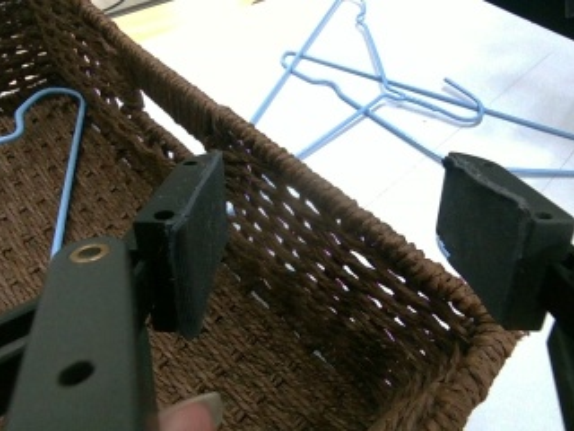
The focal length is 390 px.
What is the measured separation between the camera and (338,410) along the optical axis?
0.207 meters

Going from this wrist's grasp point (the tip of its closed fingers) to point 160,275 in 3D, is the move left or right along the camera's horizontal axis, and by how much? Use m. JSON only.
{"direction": "left", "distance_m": 0.037}

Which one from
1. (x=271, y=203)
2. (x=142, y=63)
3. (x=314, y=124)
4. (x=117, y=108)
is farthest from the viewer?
(x=314, y=124)

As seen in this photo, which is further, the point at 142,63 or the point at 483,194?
the point at 142,63

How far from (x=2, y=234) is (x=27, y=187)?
0.039 meters

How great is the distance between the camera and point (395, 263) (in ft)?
0.459

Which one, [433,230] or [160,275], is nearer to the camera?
[160,275]

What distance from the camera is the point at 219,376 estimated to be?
21.5 cm

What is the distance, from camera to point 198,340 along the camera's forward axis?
226 mm

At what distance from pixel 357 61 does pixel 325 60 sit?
36mm

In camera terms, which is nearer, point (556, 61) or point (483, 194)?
point (483, 194)

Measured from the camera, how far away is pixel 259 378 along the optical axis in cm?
21.5

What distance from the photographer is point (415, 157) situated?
336mm

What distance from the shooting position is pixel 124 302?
0.211ft

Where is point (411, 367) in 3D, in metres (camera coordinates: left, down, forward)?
(-0.052, 0.063, 0.159)

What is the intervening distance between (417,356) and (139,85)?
0.203m

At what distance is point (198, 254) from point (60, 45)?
0.934 feet

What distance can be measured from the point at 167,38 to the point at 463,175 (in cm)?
40.4

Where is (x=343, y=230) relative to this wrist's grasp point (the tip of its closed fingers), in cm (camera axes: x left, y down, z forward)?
(-1.2, 1.1, 4.4)

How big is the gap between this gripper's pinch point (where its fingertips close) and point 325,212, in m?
0.049

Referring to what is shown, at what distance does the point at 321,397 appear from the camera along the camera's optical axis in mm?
210

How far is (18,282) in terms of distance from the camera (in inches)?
9.46

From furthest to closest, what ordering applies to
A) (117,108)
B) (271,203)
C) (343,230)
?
(117,108), (271,203), (343,230)

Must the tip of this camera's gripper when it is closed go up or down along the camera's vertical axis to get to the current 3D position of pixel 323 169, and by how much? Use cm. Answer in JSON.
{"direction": "up", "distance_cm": 3.3}

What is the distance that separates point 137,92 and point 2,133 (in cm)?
14.3

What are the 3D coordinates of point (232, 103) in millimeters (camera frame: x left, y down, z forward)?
(50, -103, 361)

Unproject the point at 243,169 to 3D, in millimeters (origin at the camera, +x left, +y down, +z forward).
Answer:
(21, -22, 189)
